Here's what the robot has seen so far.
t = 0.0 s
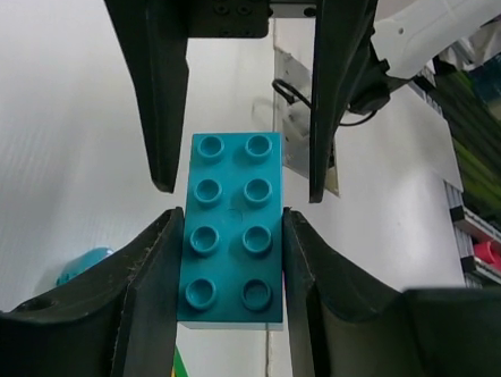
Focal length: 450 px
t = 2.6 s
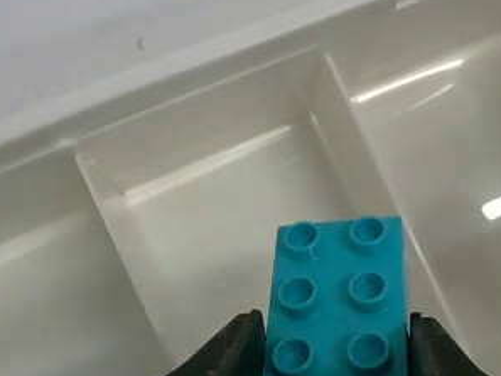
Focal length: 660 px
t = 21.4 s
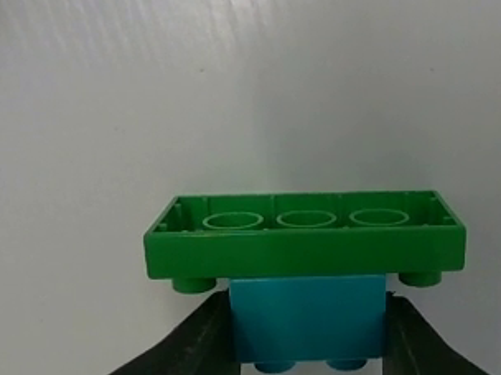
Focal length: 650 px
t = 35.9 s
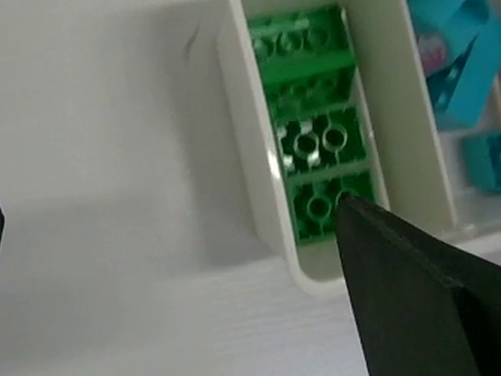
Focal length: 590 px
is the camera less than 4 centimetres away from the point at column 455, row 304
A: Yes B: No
B
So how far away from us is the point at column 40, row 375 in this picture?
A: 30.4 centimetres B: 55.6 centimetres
A
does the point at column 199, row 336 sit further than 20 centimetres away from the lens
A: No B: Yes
B
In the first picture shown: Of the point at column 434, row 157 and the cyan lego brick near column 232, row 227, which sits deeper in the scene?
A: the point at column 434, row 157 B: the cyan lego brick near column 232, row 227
A
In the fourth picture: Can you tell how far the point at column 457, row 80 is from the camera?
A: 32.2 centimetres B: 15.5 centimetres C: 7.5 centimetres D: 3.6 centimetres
A
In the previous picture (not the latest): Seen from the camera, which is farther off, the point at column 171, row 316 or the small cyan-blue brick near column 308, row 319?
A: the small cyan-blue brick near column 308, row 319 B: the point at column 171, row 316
B
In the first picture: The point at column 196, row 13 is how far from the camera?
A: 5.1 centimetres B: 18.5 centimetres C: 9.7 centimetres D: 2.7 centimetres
B
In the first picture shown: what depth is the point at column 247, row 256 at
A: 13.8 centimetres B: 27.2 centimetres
A
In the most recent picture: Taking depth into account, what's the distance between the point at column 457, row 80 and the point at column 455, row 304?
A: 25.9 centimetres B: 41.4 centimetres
A
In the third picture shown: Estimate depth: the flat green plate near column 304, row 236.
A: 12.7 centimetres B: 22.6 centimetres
A
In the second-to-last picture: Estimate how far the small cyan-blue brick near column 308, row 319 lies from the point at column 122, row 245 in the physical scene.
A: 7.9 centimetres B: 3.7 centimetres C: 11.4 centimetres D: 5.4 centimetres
D
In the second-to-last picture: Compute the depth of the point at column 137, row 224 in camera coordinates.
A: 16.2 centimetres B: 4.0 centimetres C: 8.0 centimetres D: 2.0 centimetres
A
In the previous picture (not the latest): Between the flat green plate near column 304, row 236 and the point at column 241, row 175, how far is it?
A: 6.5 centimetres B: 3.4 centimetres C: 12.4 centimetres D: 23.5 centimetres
B
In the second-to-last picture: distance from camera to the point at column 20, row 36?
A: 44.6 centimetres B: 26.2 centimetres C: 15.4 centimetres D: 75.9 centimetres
C
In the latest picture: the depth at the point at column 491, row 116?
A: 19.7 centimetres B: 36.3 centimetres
B
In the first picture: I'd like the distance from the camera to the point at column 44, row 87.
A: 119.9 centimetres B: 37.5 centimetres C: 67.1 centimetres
B
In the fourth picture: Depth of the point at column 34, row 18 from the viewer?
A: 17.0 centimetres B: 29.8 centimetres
B
